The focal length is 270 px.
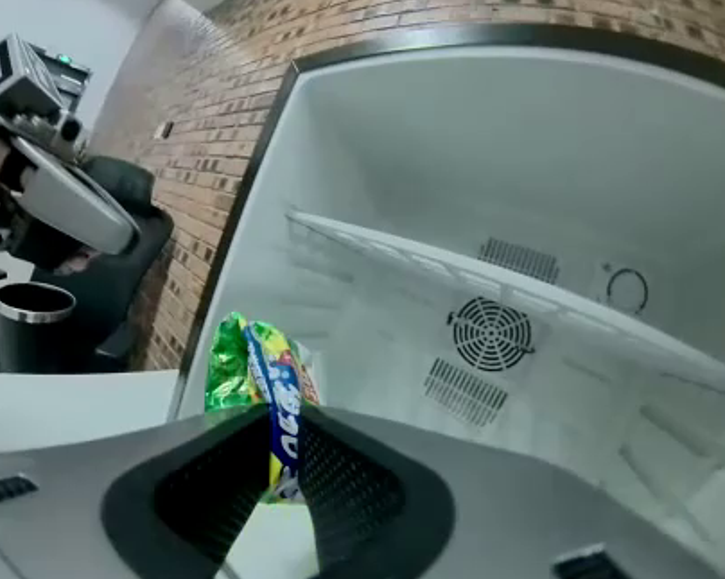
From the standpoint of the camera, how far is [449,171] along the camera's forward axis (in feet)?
0.881

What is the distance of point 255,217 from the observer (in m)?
0.209

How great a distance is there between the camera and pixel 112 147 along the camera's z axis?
1.652 m

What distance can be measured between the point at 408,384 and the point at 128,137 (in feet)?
8.295

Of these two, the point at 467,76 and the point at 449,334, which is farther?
the point at 449,334

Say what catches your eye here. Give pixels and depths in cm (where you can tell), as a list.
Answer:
- green packet (253, 366)
- black bin (40, 319): 34.3 cm
- white shelf (521, 285): 15.1 cm
- round fan vent (487, 336): 29.9 cm

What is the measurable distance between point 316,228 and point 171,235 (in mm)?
981

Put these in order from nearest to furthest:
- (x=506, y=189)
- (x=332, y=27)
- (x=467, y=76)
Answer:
1. (x=467, y=76)
2. (x=506, y=189)
3. (x=332, y=27)

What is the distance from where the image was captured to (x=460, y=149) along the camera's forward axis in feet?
0.743

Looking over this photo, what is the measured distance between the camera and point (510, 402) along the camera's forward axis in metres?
0.284

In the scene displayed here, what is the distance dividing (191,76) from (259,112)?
0.878 m

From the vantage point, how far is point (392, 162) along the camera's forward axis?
283 millimetres

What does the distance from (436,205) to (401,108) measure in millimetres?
160

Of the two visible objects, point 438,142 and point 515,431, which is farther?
point 515,431

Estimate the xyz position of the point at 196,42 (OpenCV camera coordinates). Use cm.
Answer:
(-94.1, -157.8, 107.6)

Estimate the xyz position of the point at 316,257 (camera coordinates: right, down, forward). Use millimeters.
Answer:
(-48, -35, 287)

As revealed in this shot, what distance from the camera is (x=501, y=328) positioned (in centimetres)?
29.3

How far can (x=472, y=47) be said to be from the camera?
0.435 ft
